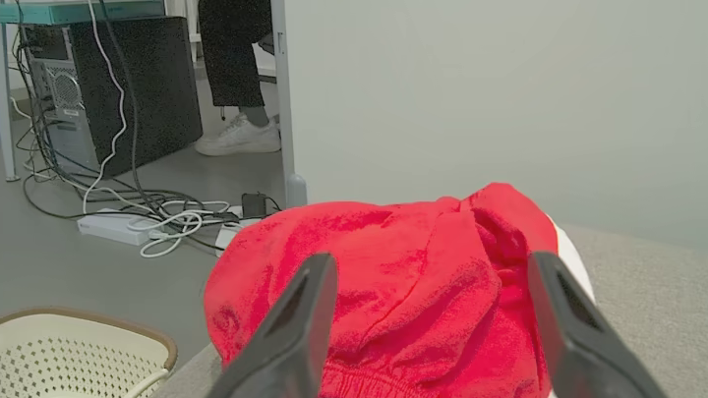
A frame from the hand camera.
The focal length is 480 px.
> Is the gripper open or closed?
It is open.
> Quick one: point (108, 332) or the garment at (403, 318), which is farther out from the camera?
Point (108, 332) is further.
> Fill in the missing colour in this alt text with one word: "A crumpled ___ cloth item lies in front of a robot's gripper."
Red
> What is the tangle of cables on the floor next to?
The tangle of cables is next to a black computer tower.
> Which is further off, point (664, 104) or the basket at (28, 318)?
The basket at (28, 318), it's more distant.
